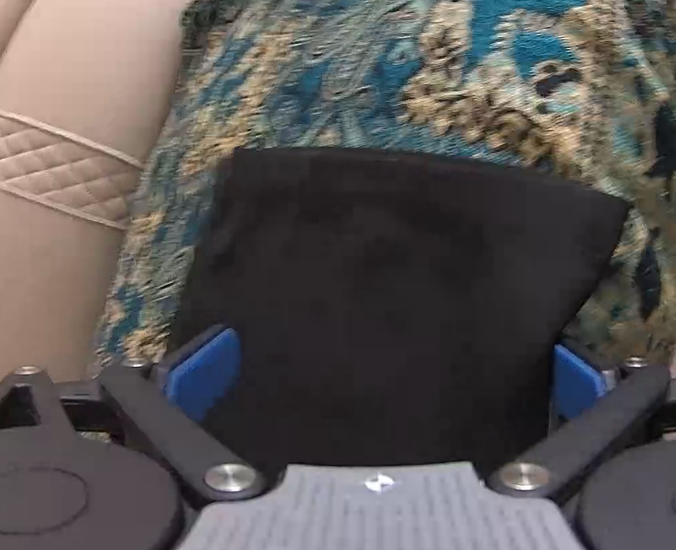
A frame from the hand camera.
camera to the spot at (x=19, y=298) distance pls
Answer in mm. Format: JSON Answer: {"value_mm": 518}
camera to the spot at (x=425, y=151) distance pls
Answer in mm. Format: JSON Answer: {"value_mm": 188}
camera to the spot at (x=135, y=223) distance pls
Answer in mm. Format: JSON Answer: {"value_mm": 421}
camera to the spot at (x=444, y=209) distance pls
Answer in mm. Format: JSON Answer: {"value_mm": 165}
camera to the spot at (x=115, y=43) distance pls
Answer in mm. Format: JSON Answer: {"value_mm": 521}
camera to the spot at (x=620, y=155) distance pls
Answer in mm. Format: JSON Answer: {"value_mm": 146}
